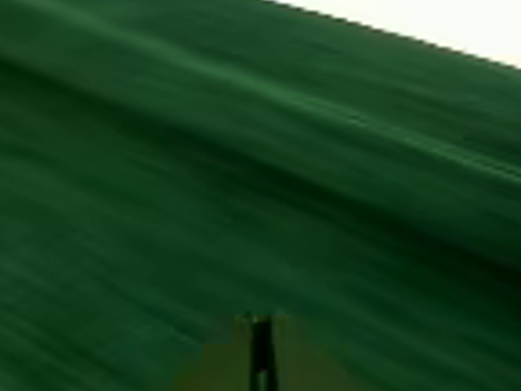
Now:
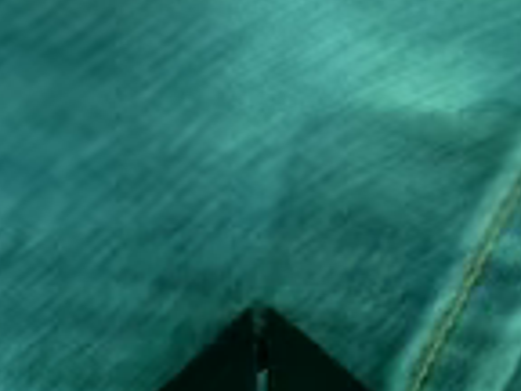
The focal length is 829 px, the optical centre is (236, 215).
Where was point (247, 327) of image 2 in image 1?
on the gripper
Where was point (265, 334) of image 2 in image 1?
on the gripper
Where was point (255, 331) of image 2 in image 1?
on the gripper
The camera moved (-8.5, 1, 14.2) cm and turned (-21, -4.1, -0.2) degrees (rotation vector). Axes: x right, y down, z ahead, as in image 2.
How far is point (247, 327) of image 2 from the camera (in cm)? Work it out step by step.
In image 1: it moves with the camera, so can't triangulate
Depth ≈ 15.4 cm
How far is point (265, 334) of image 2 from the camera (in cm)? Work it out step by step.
In image 1: it moves with the camera, so can't triangulate
Depth ≈ 15.1 cm
